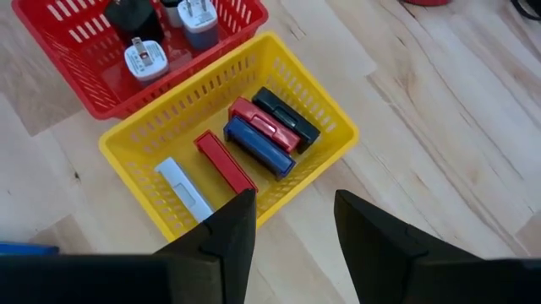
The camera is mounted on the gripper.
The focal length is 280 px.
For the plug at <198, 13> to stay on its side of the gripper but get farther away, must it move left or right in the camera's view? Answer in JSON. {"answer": "left"}
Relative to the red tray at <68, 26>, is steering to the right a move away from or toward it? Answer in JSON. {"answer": "away from"}
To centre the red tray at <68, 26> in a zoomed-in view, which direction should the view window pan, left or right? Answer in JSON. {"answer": "left"}
